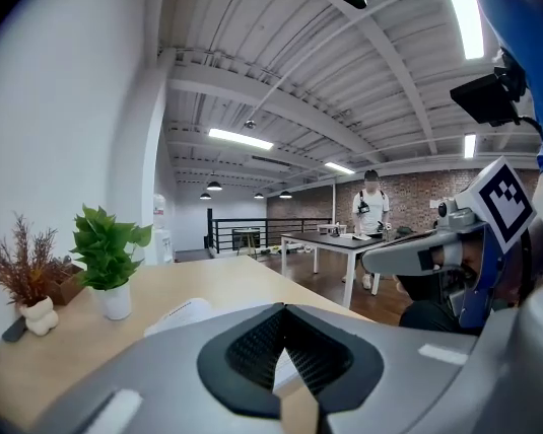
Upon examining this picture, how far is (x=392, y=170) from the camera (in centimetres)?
378.2

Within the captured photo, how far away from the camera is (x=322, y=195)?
5.591 meters

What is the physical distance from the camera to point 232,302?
1.382ft

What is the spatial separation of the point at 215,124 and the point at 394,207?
5163 millimetres

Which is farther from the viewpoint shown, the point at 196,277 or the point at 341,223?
the point at 341,223

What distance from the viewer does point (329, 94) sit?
2.044 m

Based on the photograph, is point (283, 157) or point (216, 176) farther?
point (216, 176)

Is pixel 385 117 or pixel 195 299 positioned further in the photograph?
pixel 385 117

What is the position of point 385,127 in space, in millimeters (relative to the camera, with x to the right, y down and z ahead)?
(2380, -1988, 2553)

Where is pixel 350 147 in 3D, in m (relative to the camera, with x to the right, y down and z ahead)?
(1.757, -1.606, 3.066)

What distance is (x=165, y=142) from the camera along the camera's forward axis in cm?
296.9

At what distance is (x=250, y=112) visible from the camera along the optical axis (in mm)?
2607

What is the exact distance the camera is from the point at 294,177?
584.8 cm

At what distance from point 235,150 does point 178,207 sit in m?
3.216

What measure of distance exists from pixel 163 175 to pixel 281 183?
405.3 cm

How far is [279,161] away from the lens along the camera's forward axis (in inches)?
181.67

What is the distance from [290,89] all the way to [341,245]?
241.4 cm

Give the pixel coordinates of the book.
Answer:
(177, 311)
